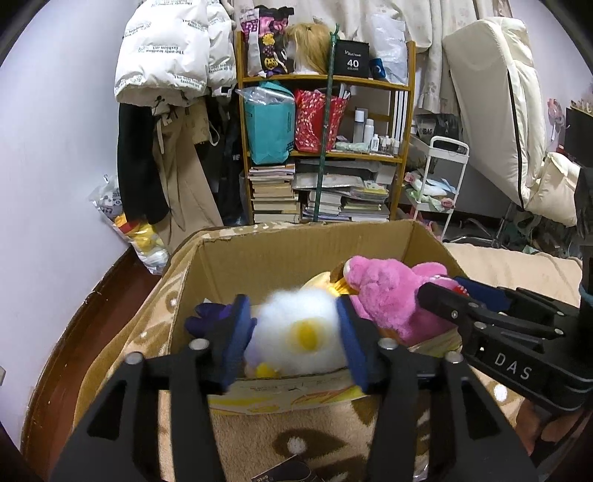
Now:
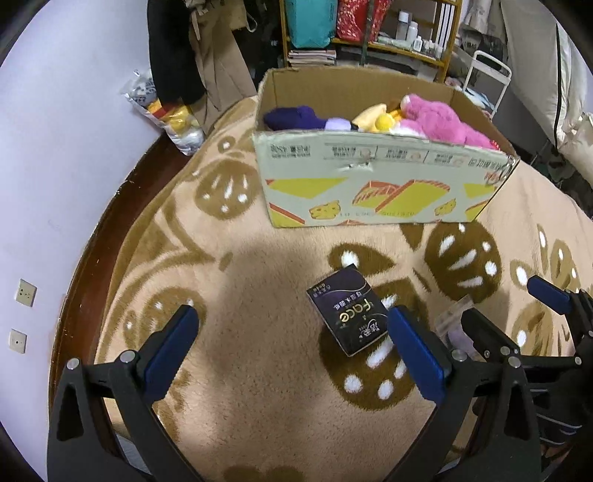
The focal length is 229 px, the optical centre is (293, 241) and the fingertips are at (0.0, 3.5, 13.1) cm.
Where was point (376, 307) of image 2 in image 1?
out of view
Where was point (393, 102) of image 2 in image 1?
[338, 267]
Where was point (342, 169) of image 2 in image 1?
[270, 394]
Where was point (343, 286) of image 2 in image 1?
[286, 477]
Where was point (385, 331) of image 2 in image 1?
out of view
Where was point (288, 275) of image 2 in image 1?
[234, 460]
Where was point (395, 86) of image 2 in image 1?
[344, 237]
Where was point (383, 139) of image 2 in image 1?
[307, 378]
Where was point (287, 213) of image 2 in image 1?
[225, 410]
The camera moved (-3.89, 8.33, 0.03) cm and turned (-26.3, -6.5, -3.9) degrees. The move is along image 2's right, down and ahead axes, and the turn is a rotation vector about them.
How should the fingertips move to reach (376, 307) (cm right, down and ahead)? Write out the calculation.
In image 1: out of view, so can't triangulate
Estimated depth ≈ 16.4 cm
Right of the camera ≈ 6.5 cm
Down from the camera ≈ 5.1 cm
Offset = (right, down, depth) − fingertips = (6.5, 5.1, 16.4) − (0.0, 3.5, 13.1) = (6.5, 1.6, 3.3) cm
Between the fingers? no
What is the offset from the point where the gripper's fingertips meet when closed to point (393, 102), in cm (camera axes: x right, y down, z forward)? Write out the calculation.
In image 1: (338, 267)
Lens distortion: too large to triangulate
Estimated depth ≈ 19.6 cm
Right of the camera ≈ 10.8 cm
Down from the camera ≈ -14.9 cm
Offset = (right, down, depth) − fingertips = (10.8, -14.9, 19.6) − (0.0, 3.5, 13.1) = (10.8, -18.4, 6.5) cm
Between the fingers? no
